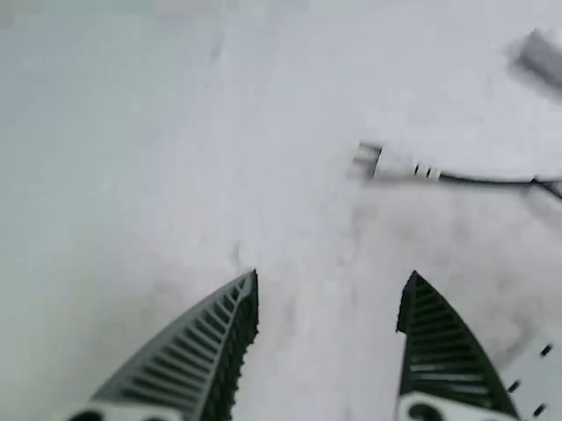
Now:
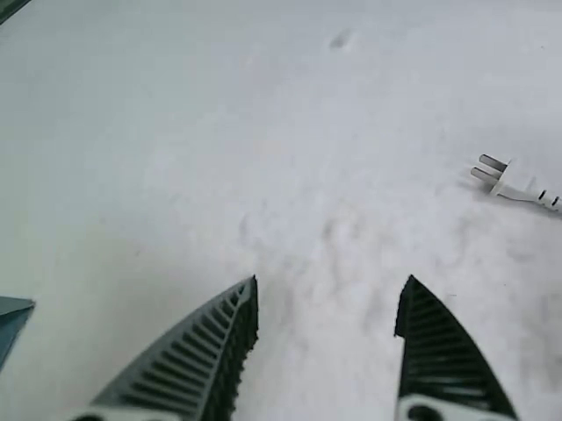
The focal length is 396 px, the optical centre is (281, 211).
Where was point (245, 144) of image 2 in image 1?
[144, 182]
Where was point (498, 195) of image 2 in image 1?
[380, 178]
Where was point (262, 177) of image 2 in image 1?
[166, 212]
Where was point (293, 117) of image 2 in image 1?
[186, 145]
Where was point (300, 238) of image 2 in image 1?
[213, 262]
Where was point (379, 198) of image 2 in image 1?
[279, 206]
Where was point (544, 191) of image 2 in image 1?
[418, 165]
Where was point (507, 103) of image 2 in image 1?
[376, 89]
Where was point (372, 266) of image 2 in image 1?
[282, 272]
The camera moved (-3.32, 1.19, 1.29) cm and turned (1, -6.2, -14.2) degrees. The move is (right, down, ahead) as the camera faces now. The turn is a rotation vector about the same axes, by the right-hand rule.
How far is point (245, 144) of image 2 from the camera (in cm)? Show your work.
Same point in image 1: (144, 182)
Lens distortion: small
Without the rotation = (144, 182) rotated by (-1, 6.2, 14.2) degrees = (200, 163)
Shift in x = 200 - 245 = -45 px
Pixels from centre = 200 - 281 = -81 px
Depth = (focal length · move right - pixels from centre · move ahead) / shift = (396 · (-3.32) - (-81) · 1.29) / (-45) = (-1314.72 - (-104.49)) / (-45) = -1210.23 / (-45) = 26.9 cm
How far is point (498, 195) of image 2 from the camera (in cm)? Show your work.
Same point in image 1: (380, 178)
Lens distortion: small
Without the rotation = (380, 178) rotated by (-1, 6.2, 14.2) degrees = (431, 215)
Shift in x = 431 - 498 = -67 px
Pixels from centre = 431 - 281 = 150 px
Depth = (focal length · move right - pixels from centre · move ahead) / shift = (396 · (-3.32) - 150 · 1.29) / (-67) = (-1314.72 - 193.5) / (-67) = -1508.22 / (-67) = 22.5 cm
